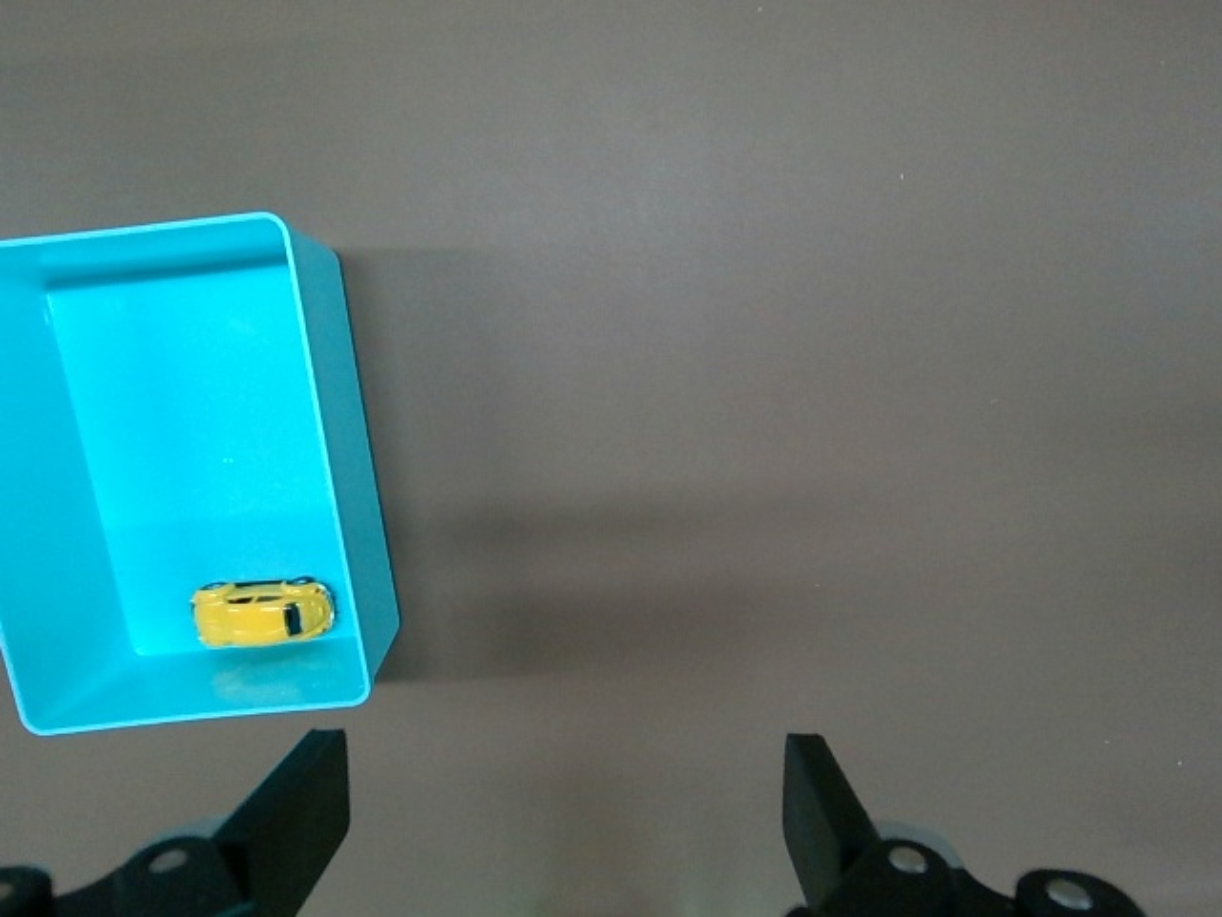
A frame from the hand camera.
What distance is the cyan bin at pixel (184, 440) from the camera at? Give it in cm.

56.7cm

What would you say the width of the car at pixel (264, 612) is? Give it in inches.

1.9in

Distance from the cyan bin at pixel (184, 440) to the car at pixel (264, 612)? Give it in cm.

14.7cm

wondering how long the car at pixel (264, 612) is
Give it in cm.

10.4cm

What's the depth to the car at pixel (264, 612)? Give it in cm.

55.5cm

